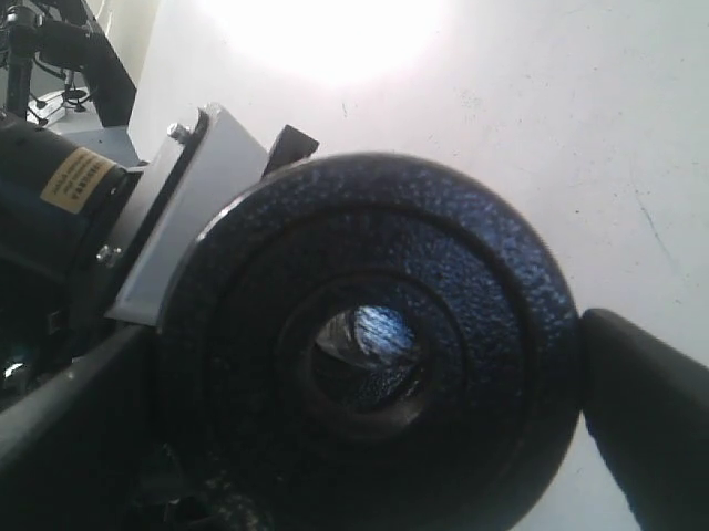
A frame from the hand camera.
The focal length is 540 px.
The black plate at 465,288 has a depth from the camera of 99 millimeters.
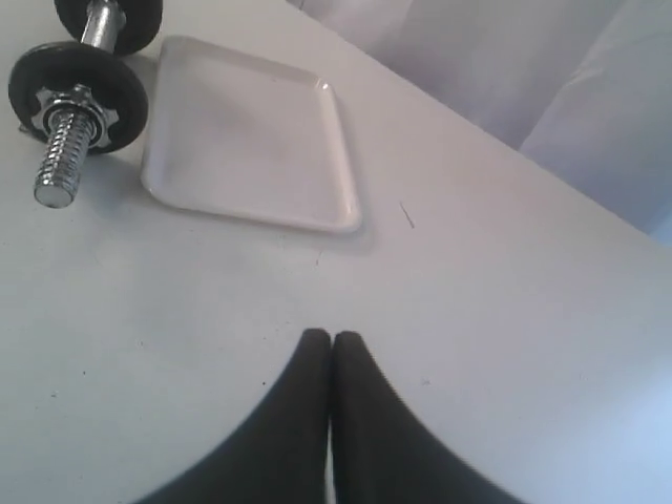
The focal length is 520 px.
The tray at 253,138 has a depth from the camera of 526 millimeters.
